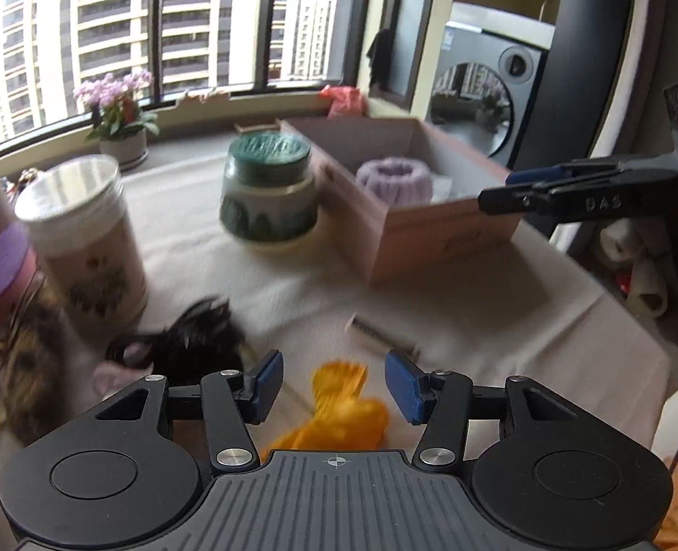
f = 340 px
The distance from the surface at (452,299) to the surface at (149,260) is 0.245 meters.
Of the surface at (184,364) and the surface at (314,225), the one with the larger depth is the surface at (314,225).
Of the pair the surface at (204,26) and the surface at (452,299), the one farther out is the surface at (204,26).
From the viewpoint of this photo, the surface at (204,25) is 1.529 meters away.
